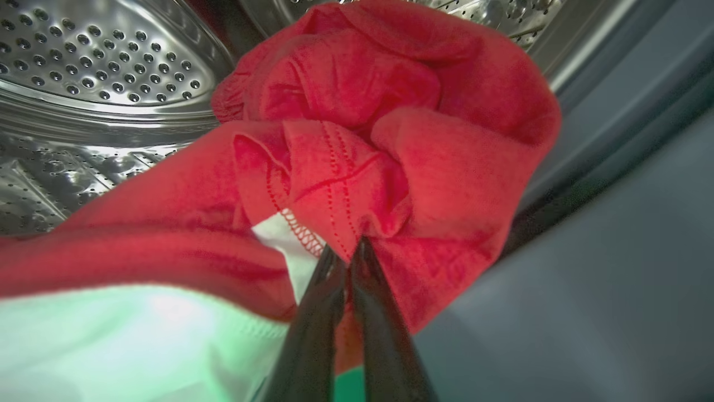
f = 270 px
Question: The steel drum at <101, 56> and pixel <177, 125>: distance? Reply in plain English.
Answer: About 9.0 centimeters apart.

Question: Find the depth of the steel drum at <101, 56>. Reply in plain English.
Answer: 24.6 centimeters from the camera.

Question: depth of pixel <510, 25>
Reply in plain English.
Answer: Roughly 30.8 centimeters.

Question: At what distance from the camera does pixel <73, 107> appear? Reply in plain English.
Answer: 26.1 centimeters.

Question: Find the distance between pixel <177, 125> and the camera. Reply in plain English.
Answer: I'd estimate 31.0 centimeters.

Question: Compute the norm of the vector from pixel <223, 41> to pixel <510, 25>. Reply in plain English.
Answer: roughly 32.3 centimeters

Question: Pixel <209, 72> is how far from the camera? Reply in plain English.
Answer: It's about 28.9 centimeters away.

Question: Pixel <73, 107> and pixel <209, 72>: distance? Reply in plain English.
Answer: That's roughly 14.2 centimeters.

